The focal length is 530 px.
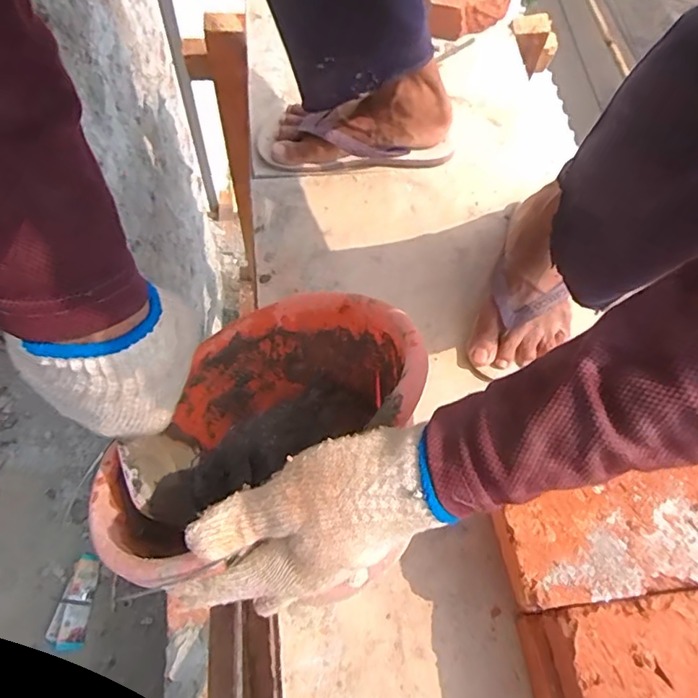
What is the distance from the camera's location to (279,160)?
665mm

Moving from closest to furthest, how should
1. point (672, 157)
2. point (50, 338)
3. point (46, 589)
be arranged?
point (50, 338) < point (672, 157) < point (46, 589)

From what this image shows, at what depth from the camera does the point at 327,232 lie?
64.3cm

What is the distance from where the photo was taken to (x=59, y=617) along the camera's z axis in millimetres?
1438

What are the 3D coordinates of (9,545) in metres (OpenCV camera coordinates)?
(-0.966, 0.561, 1.519)

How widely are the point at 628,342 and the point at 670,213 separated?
0.187m

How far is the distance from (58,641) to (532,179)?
1599 mm

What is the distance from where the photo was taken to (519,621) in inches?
18.79

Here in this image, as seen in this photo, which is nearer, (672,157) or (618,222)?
(672,157)

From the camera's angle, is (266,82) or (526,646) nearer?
(526,646)

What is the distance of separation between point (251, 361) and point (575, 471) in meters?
0.310

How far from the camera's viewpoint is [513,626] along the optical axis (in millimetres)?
485

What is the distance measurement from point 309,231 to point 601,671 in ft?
1.693

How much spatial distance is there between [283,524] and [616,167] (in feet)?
1.192

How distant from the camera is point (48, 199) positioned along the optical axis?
0.198 meters

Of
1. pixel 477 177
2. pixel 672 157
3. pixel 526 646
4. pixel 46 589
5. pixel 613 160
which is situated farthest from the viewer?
pixel 46 589

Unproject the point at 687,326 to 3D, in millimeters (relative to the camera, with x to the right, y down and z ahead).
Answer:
(134, -9, 211)

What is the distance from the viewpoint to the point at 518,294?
567 mm

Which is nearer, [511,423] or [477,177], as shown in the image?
[511,423]

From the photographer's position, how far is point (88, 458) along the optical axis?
5.487 feet

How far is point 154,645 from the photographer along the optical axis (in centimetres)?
147.1

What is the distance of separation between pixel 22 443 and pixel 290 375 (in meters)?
1.518

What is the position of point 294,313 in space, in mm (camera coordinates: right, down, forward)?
(-47, -31, 459)
